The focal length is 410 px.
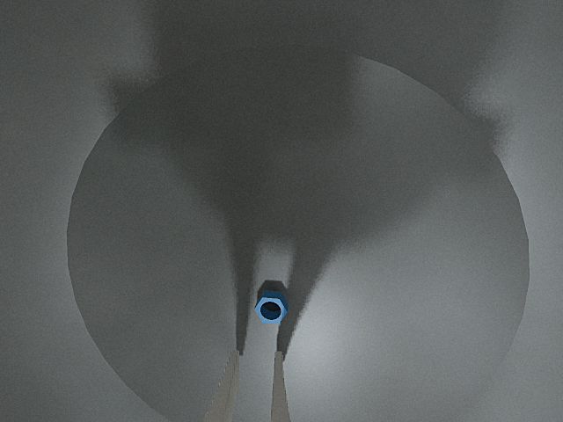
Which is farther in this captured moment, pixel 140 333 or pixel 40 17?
pixel 140 333

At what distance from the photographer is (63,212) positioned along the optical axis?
5.46 inches

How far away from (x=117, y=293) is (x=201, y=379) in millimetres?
45

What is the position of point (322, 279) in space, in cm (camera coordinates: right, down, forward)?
(1.4, 2.3, 13.6)

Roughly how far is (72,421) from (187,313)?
6.8cm

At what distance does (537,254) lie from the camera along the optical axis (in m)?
0.124

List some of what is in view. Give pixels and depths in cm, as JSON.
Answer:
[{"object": "nut", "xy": [268, 314], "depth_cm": 14.0}, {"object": "plate", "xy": [288, 192], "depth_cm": 12.8}]

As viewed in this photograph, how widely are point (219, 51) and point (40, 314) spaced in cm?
11.4

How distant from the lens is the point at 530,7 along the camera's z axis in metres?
0.098

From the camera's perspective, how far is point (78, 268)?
14.6cm

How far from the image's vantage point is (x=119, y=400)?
0.162 m

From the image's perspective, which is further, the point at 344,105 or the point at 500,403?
the point at 500,403

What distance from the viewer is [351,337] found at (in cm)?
14.2

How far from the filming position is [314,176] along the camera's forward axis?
125mm

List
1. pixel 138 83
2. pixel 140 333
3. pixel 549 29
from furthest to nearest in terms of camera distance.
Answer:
pixel 140 333 > pixel 138 83 > pixel 549 29

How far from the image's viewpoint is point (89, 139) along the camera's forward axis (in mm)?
129

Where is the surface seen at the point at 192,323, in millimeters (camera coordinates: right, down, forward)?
(-32, 40, 148)

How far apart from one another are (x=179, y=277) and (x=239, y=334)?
3.0 centimetres
